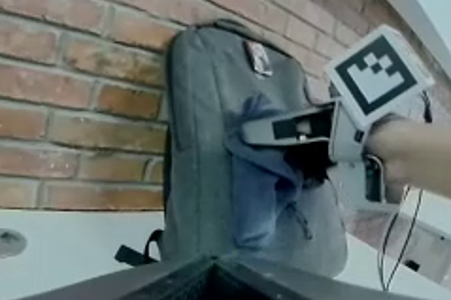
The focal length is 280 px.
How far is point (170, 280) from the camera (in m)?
0.09
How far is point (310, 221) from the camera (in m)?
0.33
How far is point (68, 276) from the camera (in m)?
0.30
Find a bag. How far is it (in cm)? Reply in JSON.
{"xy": [212, 80], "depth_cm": 37.1}
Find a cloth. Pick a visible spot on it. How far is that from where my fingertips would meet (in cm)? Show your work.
Where the fingertips would meet: at (225, 251), depth: about 11.0 cm
Cloth: at (267, 185), depth: about 29.8 cm
Ahead = object depth - fingertip depth = 29.8 - 11.0 = 18.8 cm
Right of the fingertips: about 5.8 cm
Down from the fingertips: about 1.6 cm
Total distance = sqrt(ahead^2 + right^2 + down^2) = sqrt(18.8^2 + 5.8^2 + 1.6^2) = 19.7 cm
